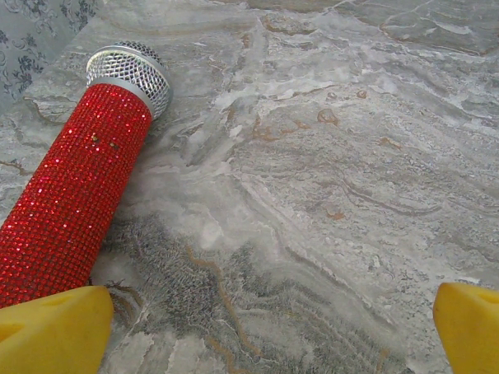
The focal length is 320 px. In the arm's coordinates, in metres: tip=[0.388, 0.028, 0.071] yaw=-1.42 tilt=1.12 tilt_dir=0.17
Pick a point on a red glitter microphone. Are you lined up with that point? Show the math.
Red glitter microphone: at (73, 207)
Where the gripper would land if lowered vertically: (275, 345)
Error right in the picture ~ -0.087 m
Error up in the picture ~ 0.048 m
Picture right, in the arm's axes = (cos(yaw), sin(yaw)) = (cos(-1.42), sin(-1.42)) = (0.150, -0.989)
Picture up, in the arm's axes = (-sin(yaw), cos(yaw)) = (0.989, 0.150)
Move = error right * picture right + error up * picture up = -0.087 * (0.150, -0.989) + 0.048 * (0.989, 0.150) = (0.034, 0.093) m
New position = tip + move = (0.388, 0.028) + (0.034, 0.093) = (0.422, 0.121) m
Length of the move = sqrt(0.034**2 + 0.093**2) = 0.099 m
Lined up (within 0.02 m)? 0.099 >= 0.02, so no
